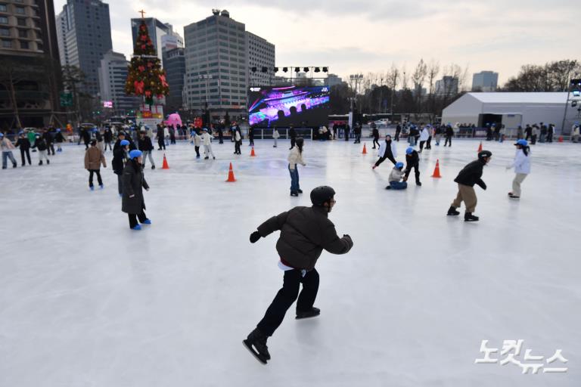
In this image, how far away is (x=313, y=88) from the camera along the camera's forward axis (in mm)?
27156

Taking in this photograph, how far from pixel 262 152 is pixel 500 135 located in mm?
19846

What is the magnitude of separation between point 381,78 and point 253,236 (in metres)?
78.5

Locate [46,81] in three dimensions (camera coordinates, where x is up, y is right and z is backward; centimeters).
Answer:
(1593, -3459, -4709)

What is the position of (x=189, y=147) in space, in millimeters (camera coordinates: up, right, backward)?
(3033, -6693, -22016)

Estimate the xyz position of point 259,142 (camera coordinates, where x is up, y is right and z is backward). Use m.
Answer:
(4.04, -2.48, -26.27)

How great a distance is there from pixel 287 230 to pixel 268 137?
1039 inches

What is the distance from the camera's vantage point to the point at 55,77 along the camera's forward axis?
50.1 metres

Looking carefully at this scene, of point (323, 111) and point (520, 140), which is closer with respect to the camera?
point (520, 140)

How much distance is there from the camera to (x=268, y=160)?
51.1 ft

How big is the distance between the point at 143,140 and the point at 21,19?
58.2 metres

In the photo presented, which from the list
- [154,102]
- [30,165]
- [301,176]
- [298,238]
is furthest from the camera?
[154,102]

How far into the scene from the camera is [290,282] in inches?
108

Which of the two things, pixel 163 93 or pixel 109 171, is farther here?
pixel 163 93

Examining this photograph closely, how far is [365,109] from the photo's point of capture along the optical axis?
230 ft

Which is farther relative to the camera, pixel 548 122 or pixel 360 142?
pixel 548 122

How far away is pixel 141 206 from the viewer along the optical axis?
252 inches

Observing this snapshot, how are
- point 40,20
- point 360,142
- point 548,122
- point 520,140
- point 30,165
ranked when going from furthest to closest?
point 40,20 → point 548,122 → point 360,142 → point 30,165 → point 520,140

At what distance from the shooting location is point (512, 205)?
7777 mm

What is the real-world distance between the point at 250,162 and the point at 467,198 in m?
10.2

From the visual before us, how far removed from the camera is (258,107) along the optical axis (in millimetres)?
27438

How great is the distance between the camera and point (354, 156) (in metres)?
16.6

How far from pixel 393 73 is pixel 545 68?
27.2 m
